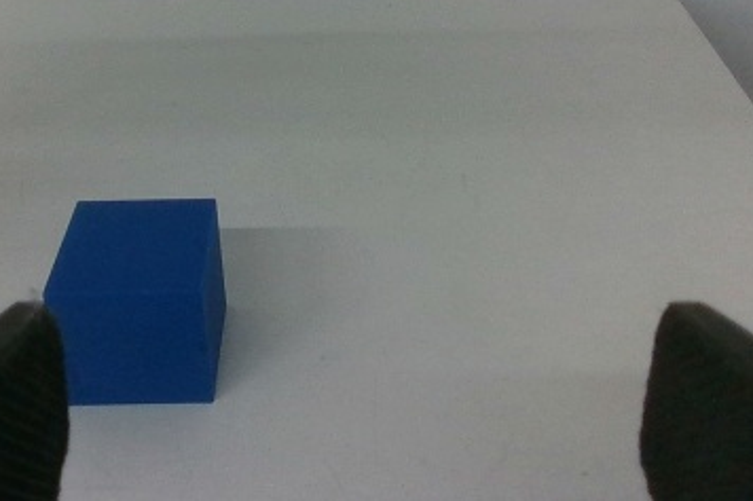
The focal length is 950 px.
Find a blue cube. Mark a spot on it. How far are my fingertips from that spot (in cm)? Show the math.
Where the fingertips would meet: at (349, 383), depth ≈ 11.9 cm
Blue cube: at (138, 275), depth ≈ 29.5 cm
Forward = object depth − fingertip depth = 29.5 − 11.9 = 17.6 cm
Right of the fingertips ≈ -5.4 cm
Down from the fingertips ≈ 1.4 cm
Total distance = √(forward² + right² + down²) = √(17.6² + (-5.4)² + 1.4²) = 18.5 cm
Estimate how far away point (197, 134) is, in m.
0.47
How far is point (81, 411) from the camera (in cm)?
31.6
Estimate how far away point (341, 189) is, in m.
0.42
